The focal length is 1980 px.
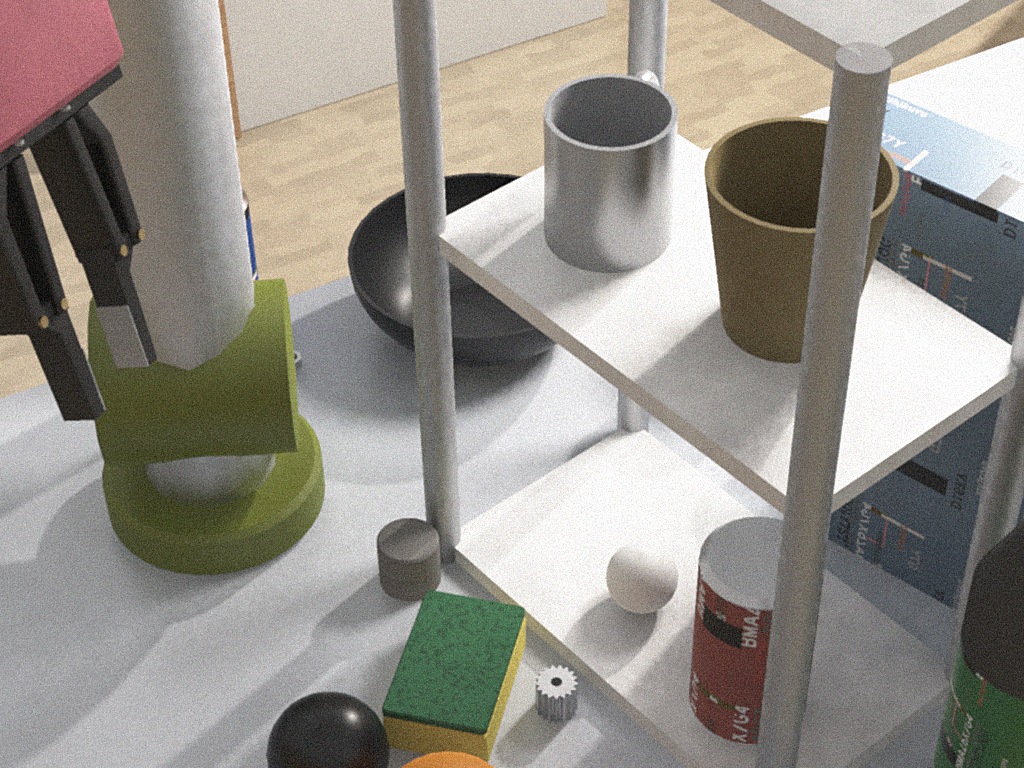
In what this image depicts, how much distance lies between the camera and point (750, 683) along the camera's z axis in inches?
41.68

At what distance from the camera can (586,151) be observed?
3.199 ft

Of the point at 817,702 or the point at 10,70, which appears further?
the point at 817,702

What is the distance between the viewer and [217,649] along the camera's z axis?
1.17 m

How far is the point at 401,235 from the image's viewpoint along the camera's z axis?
1407mm

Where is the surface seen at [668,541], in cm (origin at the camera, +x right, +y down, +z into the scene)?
(9.6, 9.7, 121.4)

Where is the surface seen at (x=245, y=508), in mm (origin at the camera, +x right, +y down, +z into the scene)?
(-163, 76, 1209)

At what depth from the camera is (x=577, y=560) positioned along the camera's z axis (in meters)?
1.20

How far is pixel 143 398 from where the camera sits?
113.8 cm

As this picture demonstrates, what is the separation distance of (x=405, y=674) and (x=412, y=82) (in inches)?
13.38

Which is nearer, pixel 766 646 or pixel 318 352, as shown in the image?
pixel 766 646

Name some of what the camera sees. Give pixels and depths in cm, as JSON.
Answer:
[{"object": "cup", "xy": [767, 254], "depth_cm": 91.5}, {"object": "mug", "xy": [609, 185], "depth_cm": 98.6}]

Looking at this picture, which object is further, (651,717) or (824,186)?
(651,717)

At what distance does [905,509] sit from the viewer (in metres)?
1.17

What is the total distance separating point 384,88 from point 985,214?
84.25 inches

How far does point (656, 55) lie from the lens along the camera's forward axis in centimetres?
109.2

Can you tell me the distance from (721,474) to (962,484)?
19.3 cm

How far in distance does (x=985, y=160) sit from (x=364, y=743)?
44.8 centimetres
